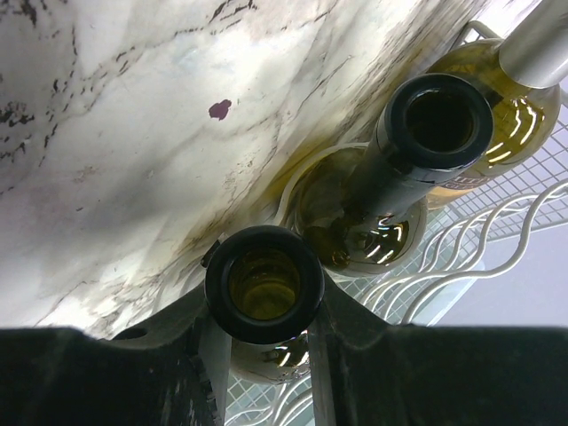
- the wine bottle seen at (517, 71) lateral position vs fingertips: right: 4.1 in
- the wine bottle seen at (517, 71) approach depth from the fingertips: 2.3 in
